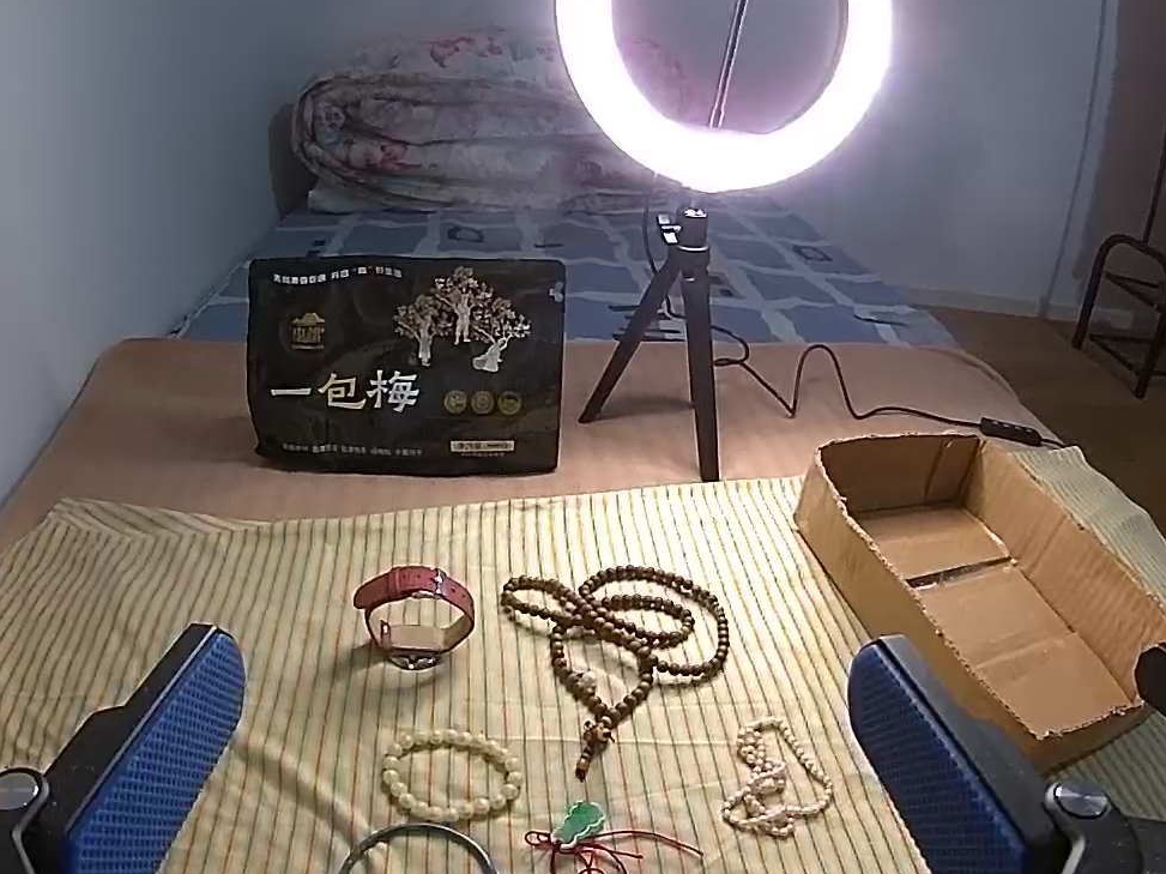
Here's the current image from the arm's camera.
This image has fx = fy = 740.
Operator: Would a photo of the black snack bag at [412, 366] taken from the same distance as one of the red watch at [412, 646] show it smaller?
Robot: No.
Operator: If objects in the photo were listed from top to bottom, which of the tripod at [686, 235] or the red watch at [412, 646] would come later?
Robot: The red watch.
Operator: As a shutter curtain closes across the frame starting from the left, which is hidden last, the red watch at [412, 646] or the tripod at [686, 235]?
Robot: The tripod.
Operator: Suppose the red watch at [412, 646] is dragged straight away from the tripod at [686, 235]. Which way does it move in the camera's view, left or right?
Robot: Left.
